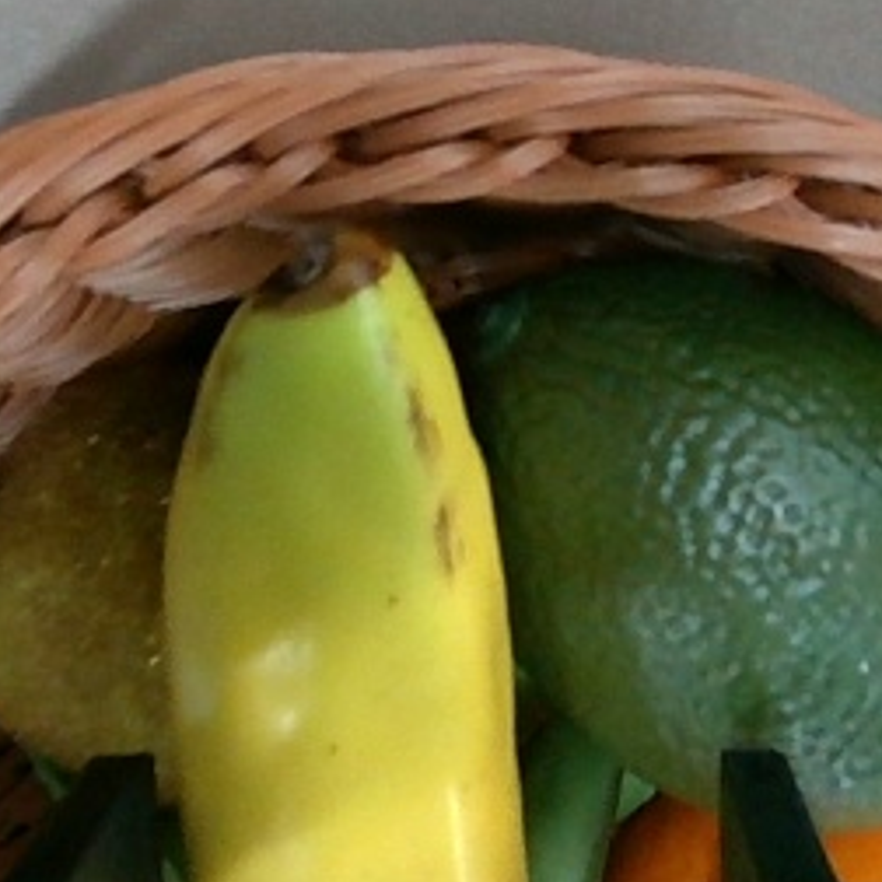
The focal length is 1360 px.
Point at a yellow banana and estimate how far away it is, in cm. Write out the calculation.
Location: (334, 568)
Edge pixels: (177, 753), (513, 683)
Apparent size = √((513 − 177)² + (753 − 683)²) = 343 px
True size ≈ 3.4 cm
Distance = focal length × true size / apparent size = 1360 × 3.4 / 343 = 13.5 cm
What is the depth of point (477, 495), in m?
0.142
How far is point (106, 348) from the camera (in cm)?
18.1
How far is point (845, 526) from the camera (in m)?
0.150
